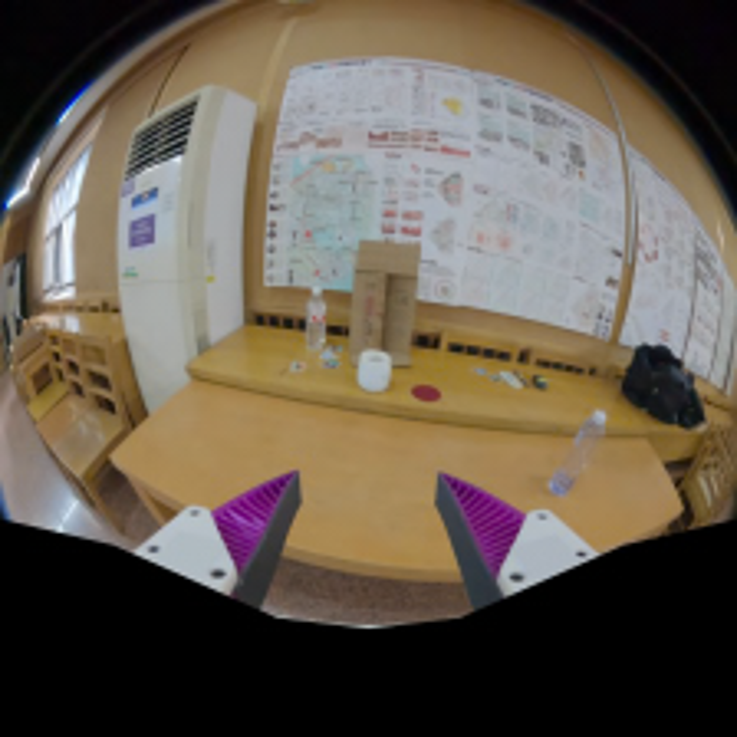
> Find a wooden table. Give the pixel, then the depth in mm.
[330, 462], 632 mm
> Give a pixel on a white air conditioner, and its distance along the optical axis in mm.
[179, 225], 724 mm
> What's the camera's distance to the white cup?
786 mm
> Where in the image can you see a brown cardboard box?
[386, 291]
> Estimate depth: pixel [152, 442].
573 mm
